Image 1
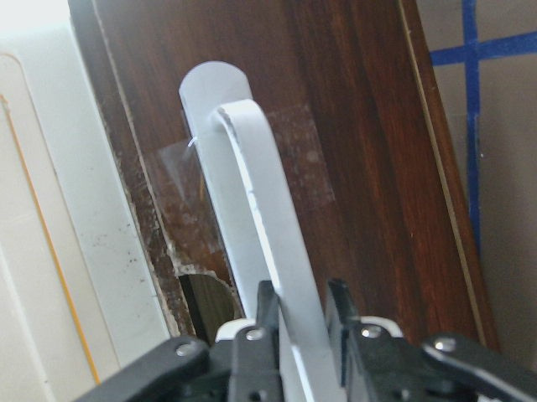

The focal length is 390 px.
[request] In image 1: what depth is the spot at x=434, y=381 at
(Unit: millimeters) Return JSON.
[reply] {"estimate_mm": 97}
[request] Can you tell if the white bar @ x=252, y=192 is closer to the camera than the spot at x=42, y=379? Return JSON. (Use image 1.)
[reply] {"estimate": true}
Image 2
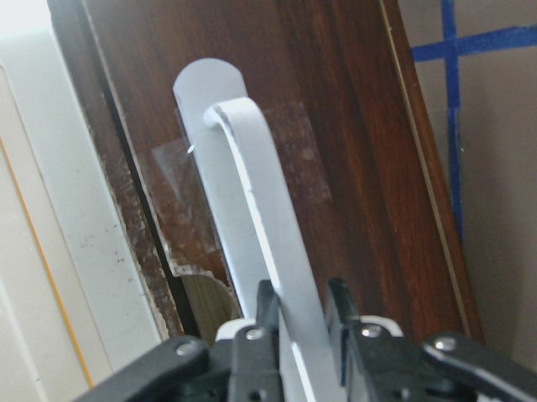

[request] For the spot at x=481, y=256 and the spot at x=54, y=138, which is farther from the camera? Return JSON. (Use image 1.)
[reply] {"estimate": "spot at x=481, y=256"}
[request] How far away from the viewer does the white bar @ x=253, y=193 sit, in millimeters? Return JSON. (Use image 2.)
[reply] {"estimate_mm": 136}
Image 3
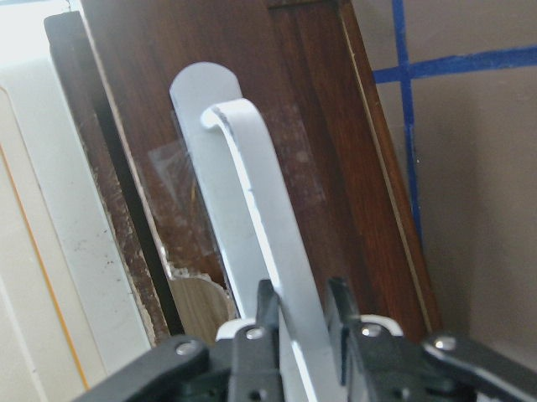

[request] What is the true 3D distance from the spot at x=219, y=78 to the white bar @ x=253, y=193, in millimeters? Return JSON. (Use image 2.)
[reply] {"estimate_mm": 57}
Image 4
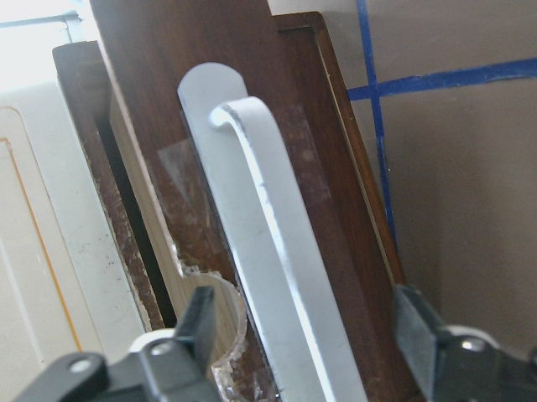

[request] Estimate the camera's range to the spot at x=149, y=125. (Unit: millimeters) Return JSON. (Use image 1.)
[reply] {"estimate_mm": 201}
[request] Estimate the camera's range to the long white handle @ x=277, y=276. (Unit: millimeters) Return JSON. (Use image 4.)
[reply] {"estimate_mm": 160}
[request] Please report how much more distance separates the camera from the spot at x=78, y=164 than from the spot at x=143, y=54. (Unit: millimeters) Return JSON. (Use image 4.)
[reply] {"estimate_mm": 94}
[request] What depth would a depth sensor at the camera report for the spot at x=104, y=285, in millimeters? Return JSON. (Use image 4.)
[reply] {"estimate_mm": 250}
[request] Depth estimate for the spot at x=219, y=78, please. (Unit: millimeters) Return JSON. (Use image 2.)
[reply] {"estimate_mm": 163}
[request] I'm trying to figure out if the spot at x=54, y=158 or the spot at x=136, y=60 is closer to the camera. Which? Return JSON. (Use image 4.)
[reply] {"estimate": "spot at x=136, y=60"}
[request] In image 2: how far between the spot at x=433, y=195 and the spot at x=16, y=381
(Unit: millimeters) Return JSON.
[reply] {"estimate_mm": 260}
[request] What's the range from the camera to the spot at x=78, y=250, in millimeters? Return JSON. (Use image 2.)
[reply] {"estimate_mm": 198}
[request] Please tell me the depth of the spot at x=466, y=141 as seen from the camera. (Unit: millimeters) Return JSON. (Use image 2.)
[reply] {"estimate_mm": 243}
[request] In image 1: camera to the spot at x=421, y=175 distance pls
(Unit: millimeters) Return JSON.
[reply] {"estimate_mm": 251}
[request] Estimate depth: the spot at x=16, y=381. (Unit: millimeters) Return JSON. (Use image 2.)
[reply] {"estimate_mm": 190}
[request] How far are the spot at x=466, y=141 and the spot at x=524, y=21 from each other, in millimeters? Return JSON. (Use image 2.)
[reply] {"estimate_mm": 74}
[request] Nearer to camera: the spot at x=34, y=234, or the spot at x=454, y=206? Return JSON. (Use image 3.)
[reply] {"estimate": "spot at x=34, y=234"}
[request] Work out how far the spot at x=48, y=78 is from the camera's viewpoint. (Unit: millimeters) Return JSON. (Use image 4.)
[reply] {"estimate_mm": 248}
